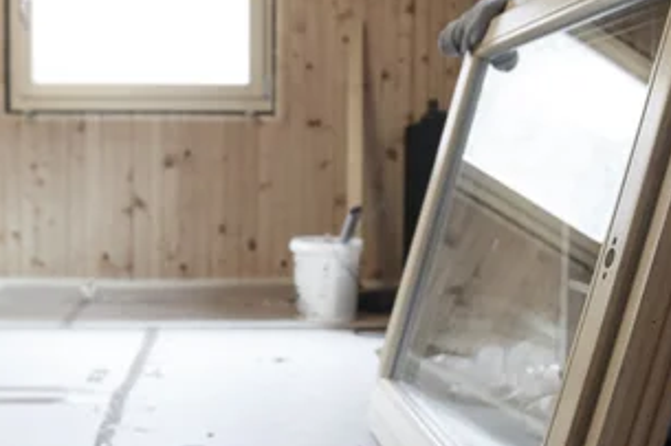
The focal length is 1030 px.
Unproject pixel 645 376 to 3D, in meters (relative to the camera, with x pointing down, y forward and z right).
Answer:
(0.19, 1.32, 0.39)

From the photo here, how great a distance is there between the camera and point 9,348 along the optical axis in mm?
3560

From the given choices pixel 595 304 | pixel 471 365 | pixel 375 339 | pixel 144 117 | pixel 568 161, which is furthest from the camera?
pixel 144 117

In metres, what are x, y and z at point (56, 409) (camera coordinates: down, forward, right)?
(0.50, 2.70, -0.75)

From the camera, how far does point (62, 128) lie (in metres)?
4.89

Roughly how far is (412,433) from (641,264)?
0.88 meters

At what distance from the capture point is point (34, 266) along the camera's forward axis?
193 inches

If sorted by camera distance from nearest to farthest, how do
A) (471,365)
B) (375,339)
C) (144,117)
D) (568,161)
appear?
(568,161) → (471,365) → (375,339) → (144,117)

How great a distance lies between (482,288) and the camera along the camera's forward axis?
2.45 metres

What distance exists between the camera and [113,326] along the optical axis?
403 cm

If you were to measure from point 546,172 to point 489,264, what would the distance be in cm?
35

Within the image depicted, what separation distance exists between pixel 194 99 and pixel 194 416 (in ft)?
8.32

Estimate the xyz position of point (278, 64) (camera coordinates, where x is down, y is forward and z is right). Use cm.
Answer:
(-76, 496, -28)

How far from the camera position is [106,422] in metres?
2.57

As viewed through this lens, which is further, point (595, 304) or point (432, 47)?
point (432, 47)

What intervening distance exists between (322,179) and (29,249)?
147 centimetres

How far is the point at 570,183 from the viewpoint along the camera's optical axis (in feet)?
6.64

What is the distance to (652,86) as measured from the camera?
4.66 ft

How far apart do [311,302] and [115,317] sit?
83 centimetres

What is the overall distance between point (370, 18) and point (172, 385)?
2577 mm

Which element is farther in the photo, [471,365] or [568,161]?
[471,365]

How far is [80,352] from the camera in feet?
11.5
